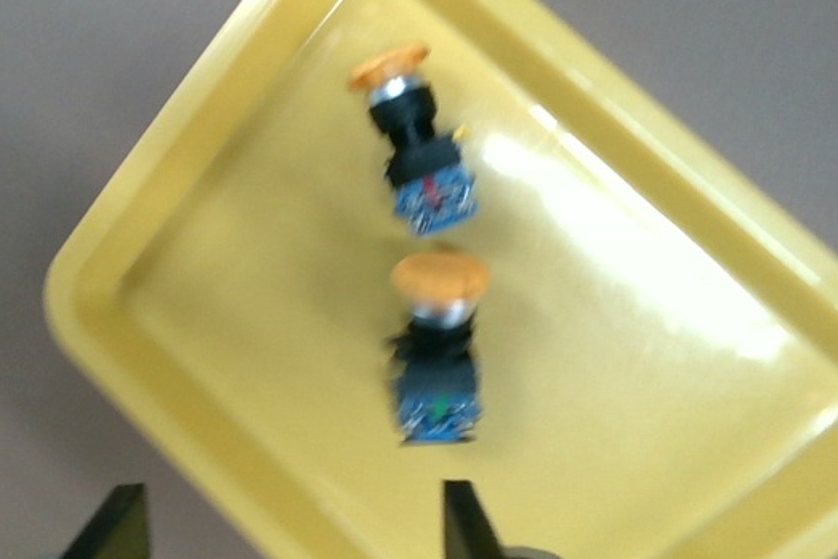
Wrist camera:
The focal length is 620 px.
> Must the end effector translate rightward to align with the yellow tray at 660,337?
yep
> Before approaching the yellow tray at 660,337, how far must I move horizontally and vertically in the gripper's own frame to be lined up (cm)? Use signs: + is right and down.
(15.6, -2.0)
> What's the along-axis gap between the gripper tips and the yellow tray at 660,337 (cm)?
11.0
